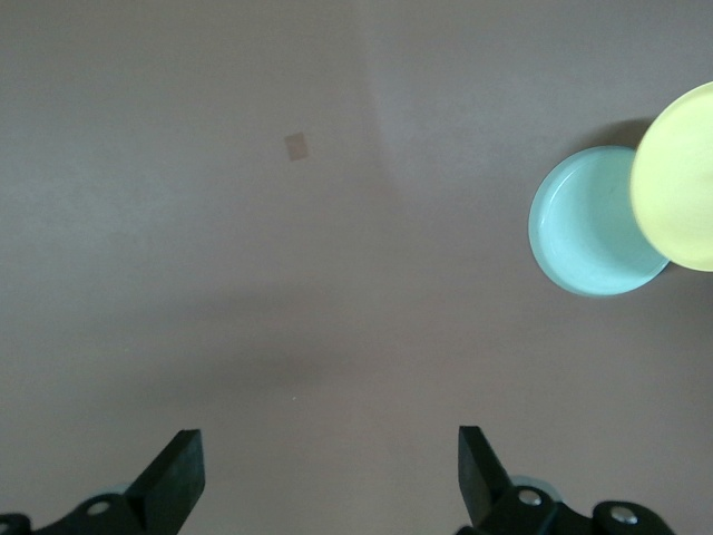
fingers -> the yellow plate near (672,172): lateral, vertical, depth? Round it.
right 30 centimetres, then up 13 centimetres, then forward 25 centimetres
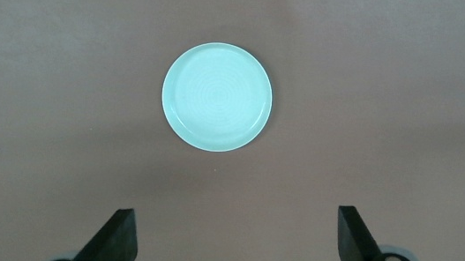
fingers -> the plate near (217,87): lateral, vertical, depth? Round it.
left 6 centimetres, then up 2 centimetres, then forward 42 centimetres
